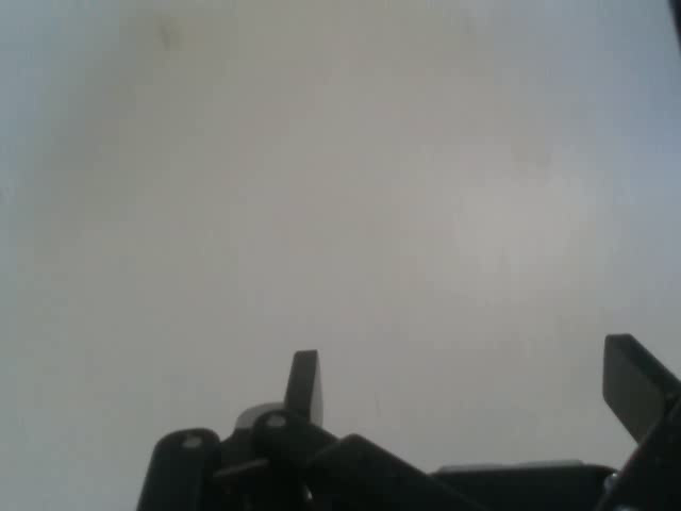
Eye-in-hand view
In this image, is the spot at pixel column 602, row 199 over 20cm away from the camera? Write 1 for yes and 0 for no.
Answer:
1
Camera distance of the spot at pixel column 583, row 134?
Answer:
Around 43.2cm
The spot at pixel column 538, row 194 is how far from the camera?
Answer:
Around 42.1cm
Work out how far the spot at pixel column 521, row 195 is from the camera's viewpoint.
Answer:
Around 42.1cm
